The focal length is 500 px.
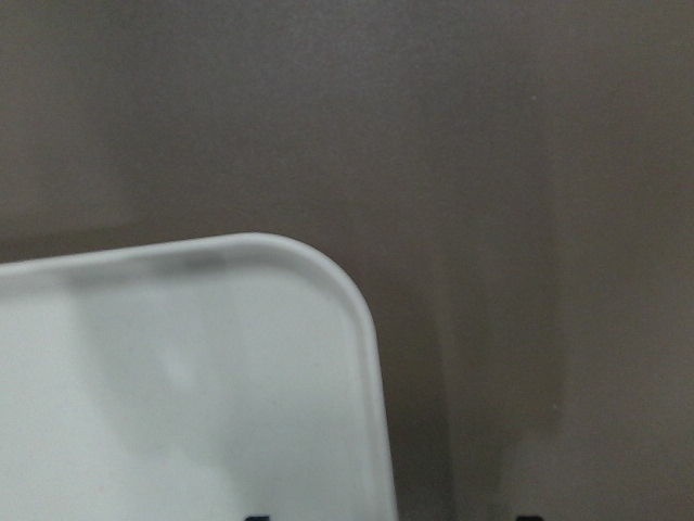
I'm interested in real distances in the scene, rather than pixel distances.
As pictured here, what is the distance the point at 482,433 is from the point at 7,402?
15.0cm

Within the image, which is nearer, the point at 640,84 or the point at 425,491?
the point at 640,84

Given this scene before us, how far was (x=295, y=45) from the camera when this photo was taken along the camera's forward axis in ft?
0.464

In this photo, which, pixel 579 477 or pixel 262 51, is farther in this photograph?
pixel 579 477

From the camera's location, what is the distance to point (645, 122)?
0.144 m

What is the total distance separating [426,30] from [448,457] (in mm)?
130

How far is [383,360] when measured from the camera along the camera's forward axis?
157 mm

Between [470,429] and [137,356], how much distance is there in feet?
0.349

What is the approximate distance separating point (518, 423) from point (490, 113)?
0.317ft

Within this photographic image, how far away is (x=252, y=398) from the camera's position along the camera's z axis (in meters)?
0.155

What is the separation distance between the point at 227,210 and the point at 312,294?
3.6 centimetres

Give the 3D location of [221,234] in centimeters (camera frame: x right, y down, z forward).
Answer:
(-3.8, -0.7, 15.0)

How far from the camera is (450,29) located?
140mm

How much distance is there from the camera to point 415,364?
0.157 meters

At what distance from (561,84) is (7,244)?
0.559 feet

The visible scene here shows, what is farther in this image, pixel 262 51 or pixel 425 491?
pixel 425 491

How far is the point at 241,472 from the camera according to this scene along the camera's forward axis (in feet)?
0.520

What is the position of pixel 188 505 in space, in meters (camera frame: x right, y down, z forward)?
(-0.051, 0.079, 0.160)

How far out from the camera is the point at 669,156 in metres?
0.146

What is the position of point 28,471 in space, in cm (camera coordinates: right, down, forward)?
(-10.2, 6.8, 15.9)

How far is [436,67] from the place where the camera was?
142 mm
